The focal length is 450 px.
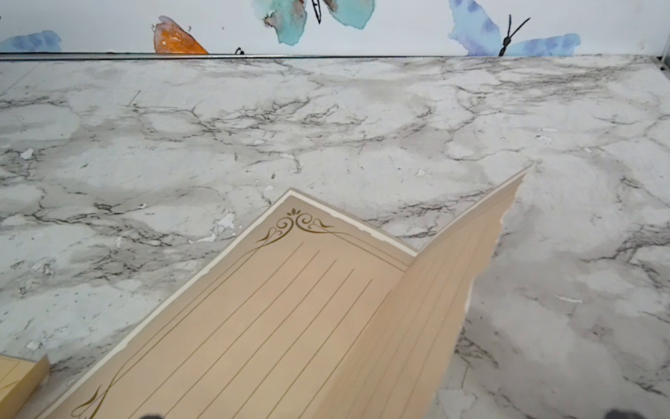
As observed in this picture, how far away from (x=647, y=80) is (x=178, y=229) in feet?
1.298

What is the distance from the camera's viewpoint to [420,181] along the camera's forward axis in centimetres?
29.8

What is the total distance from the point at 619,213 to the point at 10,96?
488mm

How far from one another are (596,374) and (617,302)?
0.044 metres

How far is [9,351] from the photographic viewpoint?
9.26 inches

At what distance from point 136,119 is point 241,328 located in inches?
8.70

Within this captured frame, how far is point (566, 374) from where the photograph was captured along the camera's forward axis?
0.650 feet

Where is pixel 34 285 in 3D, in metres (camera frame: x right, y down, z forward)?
(-0.160, 0.037, 0.263)

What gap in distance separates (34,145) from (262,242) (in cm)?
21.3

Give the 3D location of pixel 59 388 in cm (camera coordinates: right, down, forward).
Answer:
(-12.1, 7.4, 21.9)

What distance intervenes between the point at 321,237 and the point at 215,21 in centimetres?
30.2

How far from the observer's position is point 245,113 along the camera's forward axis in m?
0.373

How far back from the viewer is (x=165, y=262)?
10.50 inches

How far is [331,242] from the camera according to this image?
26.5 cm

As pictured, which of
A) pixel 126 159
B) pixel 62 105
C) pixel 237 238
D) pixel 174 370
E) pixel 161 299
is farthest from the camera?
pixel 62 105

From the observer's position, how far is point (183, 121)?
0.370 meters

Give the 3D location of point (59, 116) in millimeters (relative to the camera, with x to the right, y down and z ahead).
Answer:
(-221, -72, 389)

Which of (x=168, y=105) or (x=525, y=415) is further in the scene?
(x=168, y=105)

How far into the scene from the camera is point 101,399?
0.211 metres

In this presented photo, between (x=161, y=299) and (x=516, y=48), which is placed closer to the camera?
(x=161, y=299)

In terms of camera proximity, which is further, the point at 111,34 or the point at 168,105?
the point at 111,34

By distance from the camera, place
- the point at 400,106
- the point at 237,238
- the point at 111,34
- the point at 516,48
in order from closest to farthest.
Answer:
the point at 237,238
the point at 400,106
the point at 516,48
the point at 111,34

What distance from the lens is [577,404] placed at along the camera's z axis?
18.9cm
